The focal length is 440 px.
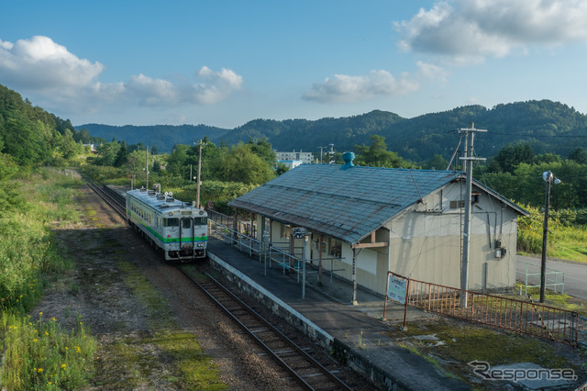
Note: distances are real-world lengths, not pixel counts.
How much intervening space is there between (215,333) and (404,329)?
18.4 feet

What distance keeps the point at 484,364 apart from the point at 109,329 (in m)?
10.6

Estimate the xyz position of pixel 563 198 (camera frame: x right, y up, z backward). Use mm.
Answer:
(33114, -394, -53688)

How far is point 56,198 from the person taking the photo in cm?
4372

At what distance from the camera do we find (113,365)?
36.2ft

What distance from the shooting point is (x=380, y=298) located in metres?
15.8

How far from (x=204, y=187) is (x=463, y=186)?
108 feet

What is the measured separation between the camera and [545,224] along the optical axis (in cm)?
1672

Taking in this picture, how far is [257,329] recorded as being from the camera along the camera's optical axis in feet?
44.9

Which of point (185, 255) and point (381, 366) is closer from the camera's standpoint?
point (381, 366)

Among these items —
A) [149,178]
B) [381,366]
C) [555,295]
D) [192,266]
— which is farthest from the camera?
[149,178]

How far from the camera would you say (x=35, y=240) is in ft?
75.4

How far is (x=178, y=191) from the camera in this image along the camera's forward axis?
2034 inches

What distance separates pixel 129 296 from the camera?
16859mm

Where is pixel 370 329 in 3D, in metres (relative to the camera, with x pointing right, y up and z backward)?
(2.23, -3.89, -12.77)

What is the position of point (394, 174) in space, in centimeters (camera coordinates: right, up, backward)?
(430, 88, -1858)

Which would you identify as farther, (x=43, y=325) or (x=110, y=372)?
(x=43, y=325)

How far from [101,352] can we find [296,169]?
16.8 m

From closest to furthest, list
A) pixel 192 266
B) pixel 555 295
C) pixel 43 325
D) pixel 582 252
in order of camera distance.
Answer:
pixel 43 325, pixel 555 295, pixel 192 266, pixel 582 252

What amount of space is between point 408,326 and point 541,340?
3681 millimetres

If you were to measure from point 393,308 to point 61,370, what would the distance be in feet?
32.6

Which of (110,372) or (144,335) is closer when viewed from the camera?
(110,372)

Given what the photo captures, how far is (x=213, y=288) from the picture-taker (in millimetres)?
18266
